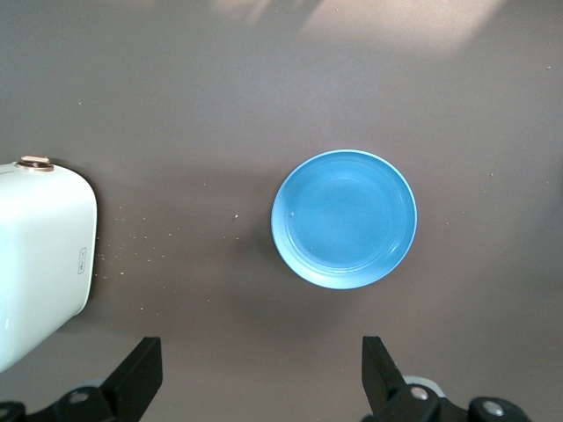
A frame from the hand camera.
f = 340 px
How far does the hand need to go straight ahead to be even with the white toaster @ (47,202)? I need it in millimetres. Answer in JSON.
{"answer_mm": 225}

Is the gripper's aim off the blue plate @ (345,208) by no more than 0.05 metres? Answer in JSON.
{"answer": false}

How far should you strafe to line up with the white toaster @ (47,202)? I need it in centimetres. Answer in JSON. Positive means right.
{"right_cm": -25.9}

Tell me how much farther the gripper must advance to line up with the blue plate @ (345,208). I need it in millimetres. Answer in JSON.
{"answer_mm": 323}

